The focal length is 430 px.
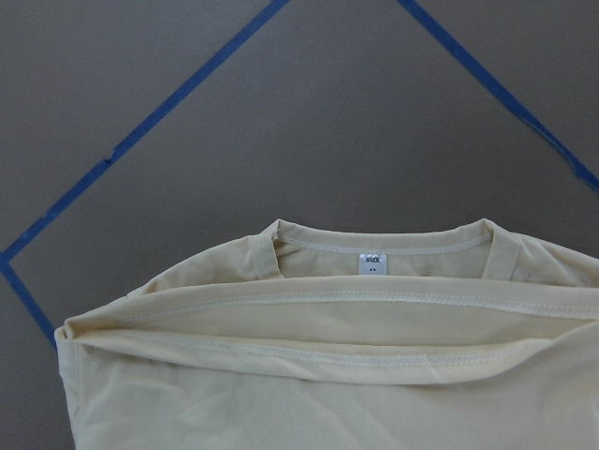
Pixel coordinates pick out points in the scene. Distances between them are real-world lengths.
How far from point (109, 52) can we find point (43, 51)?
6.3cm

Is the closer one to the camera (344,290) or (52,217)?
(344,290)

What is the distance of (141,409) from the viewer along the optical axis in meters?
0.316

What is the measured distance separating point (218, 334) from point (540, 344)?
0.740 feet

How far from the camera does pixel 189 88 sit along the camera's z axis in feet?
1.173

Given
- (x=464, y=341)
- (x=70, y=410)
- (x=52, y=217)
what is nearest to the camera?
(x=464, y=341)

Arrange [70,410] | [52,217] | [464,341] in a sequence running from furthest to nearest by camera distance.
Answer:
[52,217]
[70,410]
[464,341]

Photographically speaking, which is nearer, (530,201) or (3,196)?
(530,201)

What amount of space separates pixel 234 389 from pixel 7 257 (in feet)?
0.736

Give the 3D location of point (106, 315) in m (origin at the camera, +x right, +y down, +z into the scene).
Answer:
(-0.141, 0.067, 0.314)

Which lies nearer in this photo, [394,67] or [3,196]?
[394,67]

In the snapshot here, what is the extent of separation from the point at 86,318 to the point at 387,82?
0.285m

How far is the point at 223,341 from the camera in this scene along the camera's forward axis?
0.326m

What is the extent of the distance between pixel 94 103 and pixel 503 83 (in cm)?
33.0

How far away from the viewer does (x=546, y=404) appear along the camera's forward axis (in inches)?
11.66

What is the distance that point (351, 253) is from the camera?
32.8 centimetres

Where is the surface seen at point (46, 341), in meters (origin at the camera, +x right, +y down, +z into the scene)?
(-0.208, 0.097, 0.353)

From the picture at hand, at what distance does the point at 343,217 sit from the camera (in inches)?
13.01

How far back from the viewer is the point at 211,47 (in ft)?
1.176

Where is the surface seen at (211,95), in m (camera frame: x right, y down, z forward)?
(-0.073, -0.105, 0.354)

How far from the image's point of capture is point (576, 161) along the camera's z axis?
311mm

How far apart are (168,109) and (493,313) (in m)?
0.296

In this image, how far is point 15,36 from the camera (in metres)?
0.386
